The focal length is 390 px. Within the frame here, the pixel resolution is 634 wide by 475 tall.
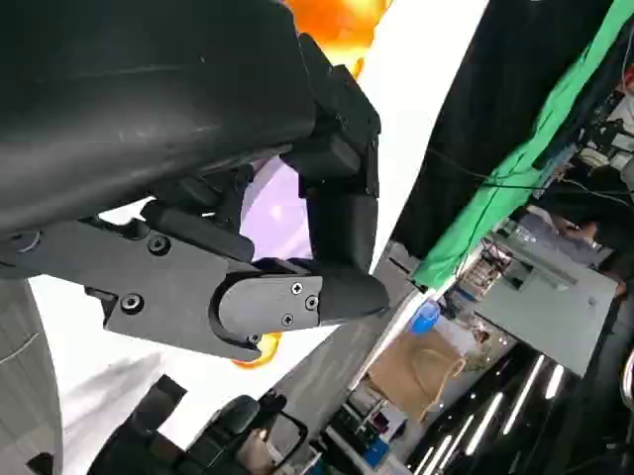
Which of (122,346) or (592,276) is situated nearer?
(122,346)

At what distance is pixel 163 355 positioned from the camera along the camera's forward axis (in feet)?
1.245

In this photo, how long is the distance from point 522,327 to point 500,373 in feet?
13.440

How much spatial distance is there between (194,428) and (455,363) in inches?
40.41

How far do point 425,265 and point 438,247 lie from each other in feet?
0.204

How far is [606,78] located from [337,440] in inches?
167.58

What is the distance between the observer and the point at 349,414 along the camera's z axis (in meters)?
4.495

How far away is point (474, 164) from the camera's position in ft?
2.599

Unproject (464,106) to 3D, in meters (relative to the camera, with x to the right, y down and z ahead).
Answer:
(0.274, -0.258, 0.750)

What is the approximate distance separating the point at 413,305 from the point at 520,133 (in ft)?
2.092

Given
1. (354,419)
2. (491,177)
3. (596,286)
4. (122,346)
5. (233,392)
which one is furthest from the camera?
(354,419)

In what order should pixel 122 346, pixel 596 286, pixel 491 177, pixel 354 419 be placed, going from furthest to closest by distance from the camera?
pixel 354 419, pixel 596 286, pixel 491 177, pixel 122 346

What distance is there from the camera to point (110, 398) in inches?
13.84

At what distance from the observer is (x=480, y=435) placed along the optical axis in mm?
4217

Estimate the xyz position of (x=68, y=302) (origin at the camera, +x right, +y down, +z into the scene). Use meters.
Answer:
(-0.161, 0.041, 0.246)

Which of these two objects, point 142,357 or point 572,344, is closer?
point 142,357

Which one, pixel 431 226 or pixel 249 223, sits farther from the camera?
pixel 431 226

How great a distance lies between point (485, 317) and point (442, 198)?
0.567m

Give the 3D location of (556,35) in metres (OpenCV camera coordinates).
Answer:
(0.372, -0.326, 0.613)

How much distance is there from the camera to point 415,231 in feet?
3.123

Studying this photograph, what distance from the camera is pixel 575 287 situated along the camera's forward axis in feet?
4.408

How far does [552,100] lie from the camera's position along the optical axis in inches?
26.16

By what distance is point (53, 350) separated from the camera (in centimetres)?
26.0
